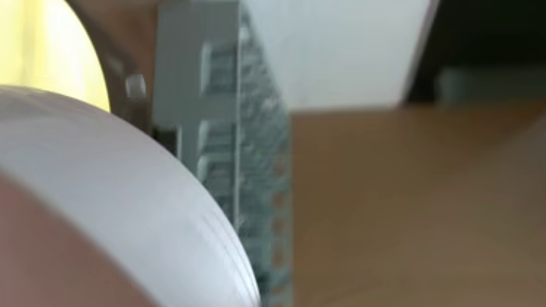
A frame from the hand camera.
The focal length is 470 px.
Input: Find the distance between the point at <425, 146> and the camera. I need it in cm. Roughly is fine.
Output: 118 cm or so.
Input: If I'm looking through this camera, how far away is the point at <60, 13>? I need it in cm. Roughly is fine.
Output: Somewhere near 33 cm.
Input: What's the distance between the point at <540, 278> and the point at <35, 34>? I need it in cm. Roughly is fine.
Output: I'd say 118 cm.
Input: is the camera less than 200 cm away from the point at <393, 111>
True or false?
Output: true
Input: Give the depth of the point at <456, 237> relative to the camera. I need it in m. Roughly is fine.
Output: Approximately 1.13 m.
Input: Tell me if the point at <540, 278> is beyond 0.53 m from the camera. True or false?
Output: true
